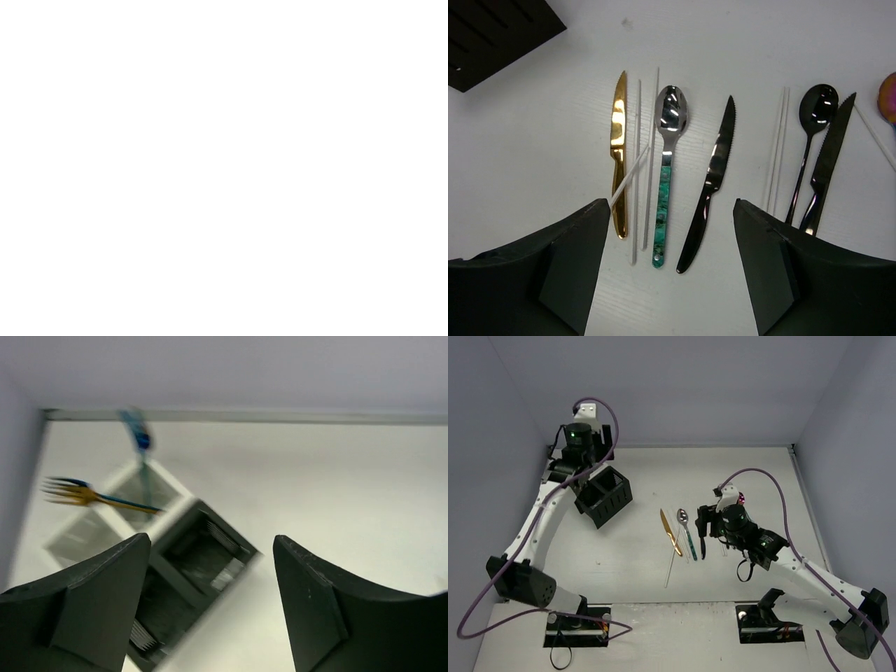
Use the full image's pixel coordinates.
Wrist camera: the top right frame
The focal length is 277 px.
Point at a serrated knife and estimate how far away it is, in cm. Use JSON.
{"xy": [713, 182], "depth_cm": 31.6}
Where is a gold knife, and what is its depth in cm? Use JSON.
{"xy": [617, 154], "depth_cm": 34.6}
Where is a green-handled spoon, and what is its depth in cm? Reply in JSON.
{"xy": [666, 162], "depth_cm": 32.6}
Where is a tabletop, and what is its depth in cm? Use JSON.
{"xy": [532, 140], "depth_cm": 37.4}
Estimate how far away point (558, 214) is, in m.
0.345
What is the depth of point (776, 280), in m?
0.086
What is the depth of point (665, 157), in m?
0.329
